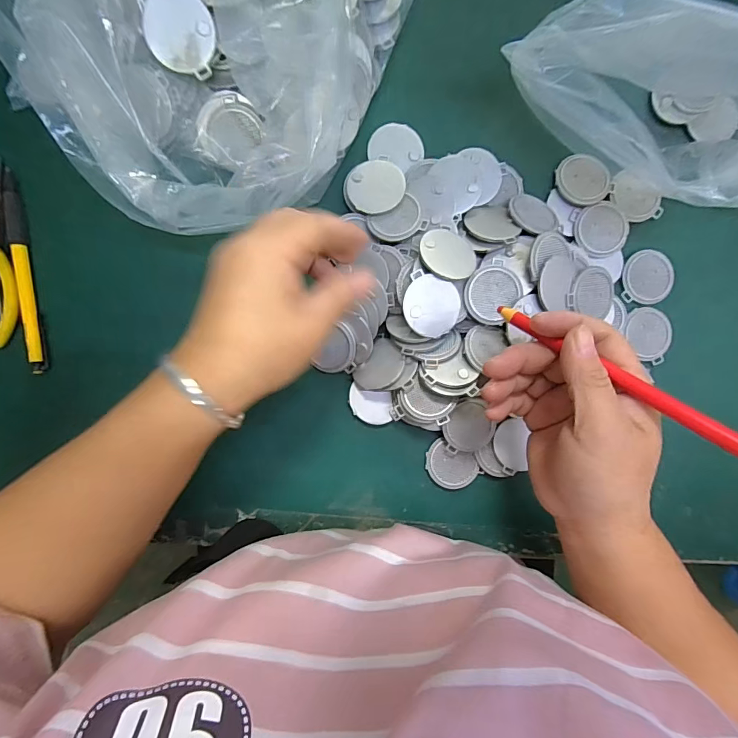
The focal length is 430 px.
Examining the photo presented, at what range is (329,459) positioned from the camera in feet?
1.042

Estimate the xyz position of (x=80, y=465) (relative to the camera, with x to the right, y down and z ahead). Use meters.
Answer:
(-0.137, 0.047, 0.199)

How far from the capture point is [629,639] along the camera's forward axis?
0.208m

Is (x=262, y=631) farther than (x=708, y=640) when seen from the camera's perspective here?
No

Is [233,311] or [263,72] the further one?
[263,72]

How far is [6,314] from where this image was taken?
0.301 metres

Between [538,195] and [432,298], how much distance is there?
0.424 feet

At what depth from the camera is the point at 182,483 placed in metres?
0.239

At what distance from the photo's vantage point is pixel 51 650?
0.627 feet

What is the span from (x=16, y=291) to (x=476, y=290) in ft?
1.053

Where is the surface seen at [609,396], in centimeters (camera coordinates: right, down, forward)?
(12.0, 1.5, 21.3)

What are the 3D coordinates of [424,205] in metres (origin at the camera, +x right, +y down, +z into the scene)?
(0.039, -0.113, 0.313)

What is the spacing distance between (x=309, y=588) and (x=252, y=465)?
0.128 m

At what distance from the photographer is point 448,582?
221 mm

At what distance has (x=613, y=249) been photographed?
0.335 metres

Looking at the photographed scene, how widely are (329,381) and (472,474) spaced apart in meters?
0.130

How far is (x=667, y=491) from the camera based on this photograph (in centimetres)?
32.9

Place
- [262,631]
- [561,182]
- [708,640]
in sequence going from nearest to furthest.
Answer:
1. [262,631]
2. [708,640]
3. [561,182]

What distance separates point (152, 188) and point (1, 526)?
0.204 m

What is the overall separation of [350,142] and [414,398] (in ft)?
0.620

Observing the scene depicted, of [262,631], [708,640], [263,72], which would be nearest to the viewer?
[262,631]

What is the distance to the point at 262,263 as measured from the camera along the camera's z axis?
0.208 metres

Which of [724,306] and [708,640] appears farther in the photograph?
[724,306]
